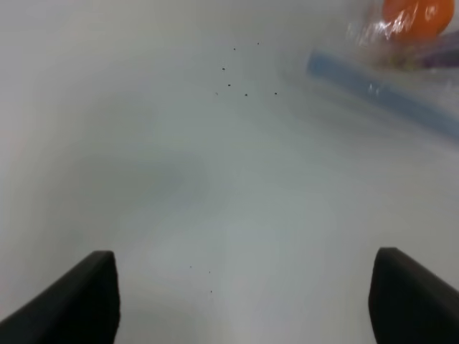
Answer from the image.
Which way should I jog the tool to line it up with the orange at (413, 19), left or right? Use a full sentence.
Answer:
To center on the orange at (413, 19), the arm must translate right.
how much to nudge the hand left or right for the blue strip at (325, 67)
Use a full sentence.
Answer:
Seen from the wrist camera, the blue strip at (325, 67) is offset from the fingertips by 8.3 cm right.
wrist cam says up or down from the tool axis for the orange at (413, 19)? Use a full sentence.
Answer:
Judging by the wrist camera, the tool tip reaches alignment with the orange at (413, 19) by moving up.
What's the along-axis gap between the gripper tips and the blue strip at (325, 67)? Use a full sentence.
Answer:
Only counting the approach direction, the blue strip at (325, 67) is forward of the fingertip plane by 30.4 cm.
